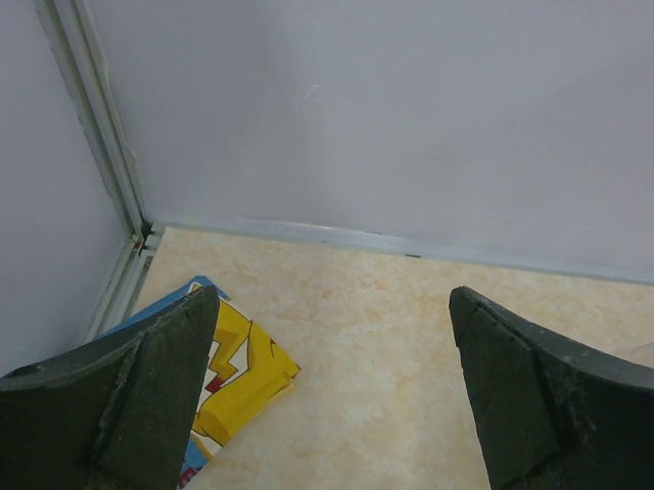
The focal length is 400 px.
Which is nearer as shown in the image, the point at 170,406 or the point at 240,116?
the point at 170,406

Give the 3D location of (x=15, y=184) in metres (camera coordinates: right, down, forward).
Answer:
(-0.307, -0.060, 0.382)

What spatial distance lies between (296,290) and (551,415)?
52.1cm

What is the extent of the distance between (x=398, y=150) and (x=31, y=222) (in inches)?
17.25

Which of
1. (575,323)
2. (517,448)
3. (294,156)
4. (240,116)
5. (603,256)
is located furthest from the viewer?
(603,256)

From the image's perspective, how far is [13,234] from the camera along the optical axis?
38.9 cm

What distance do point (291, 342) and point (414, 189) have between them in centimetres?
28.6

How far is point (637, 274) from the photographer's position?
71.7 cm

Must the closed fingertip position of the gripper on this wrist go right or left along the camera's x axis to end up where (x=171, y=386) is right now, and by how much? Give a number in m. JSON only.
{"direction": "left", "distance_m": 0.045}

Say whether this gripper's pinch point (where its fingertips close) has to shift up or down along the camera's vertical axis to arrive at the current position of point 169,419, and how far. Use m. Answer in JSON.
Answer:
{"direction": "down", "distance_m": 0.028}

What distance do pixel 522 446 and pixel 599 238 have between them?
696mm

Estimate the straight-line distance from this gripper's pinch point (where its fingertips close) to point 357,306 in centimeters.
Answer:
44.8

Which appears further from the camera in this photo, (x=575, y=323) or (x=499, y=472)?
(x=575, y=323)

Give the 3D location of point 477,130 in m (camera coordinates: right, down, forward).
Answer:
(0.189, -0.150, 0.516)

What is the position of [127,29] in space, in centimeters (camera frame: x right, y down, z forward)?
(-22.4, -23.7, 43.1)

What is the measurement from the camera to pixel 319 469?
1.473ft

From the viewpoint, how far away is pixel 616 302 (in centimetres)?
67.0

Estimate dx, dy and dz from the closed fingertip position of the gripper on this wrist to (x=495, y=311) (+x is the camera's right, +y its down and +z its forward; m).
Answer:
(0.046, 0.000, -0.034)

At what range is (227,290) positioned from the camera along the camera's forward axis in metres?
0.574

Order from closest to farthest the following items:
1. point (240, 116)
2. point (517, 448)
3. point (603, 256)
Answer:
point (517, 448), point (240, 116), point (603, 256)

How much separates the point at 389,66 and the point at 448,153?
0.499ft

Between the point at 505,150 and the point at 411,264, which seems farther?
the point at 411,264

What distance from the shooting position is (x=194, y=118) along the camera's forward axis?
516 mm

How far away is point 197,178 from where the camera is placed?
594mm

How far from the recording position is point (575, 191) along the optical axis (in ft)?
1.925

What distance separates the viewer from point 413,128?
517 millimetres

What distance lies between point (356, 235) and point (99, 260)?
1.273ft
